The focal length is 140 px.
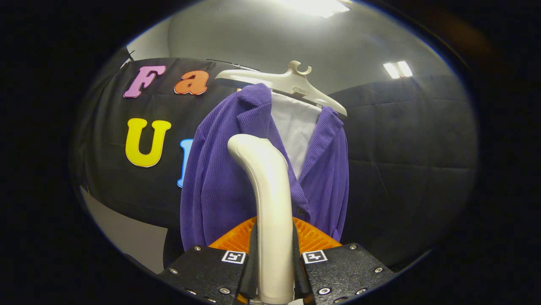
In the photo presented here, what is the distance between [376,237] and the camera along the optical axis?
18.96 inches

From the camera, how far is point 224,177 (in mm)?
207

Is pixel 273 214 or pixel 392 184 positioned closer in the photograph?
pixel 273 214

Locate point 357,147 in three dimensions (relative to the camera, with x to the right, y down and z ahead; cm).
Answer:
(50.0, -7.2, 72.7)

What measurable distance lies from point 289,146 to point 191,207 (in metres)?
0.223

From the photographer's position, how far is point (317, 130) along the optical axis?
27.5 centimetres

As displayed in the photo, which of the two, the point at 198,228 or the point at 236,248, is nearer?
the point at 236,248

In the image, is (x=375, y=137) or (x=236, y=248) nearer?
(x=236, y=248)

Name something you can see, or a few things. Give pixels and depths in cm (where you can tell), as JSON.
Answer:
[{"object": "pale plastic hanger", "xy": [291, 82]}, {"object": "garment steamer", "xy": [270, 203], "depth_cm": 10.7}, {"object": "white shirt", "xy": [296, 127], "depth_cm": 27.4}, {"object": "jacket", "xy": [219, 186], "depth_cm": 20.3}]

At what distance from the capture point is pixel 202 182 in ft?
0.650

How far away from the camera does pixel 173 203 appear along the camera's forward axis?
577mm

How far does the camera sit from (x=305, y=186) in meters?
0.254

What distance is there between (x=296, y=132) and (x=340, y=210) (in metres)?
0.248

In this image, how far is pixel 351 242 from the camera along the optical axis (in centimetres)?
58.9

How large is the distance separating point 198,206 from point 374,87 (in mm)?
1080

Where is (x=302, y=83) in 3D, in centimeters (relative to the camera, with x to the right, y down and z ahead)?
(7.3, -22.1, 30.5)

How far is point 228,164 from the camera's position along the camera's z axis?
211 millimetres

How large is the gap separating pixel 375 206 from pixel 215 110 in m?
0.820
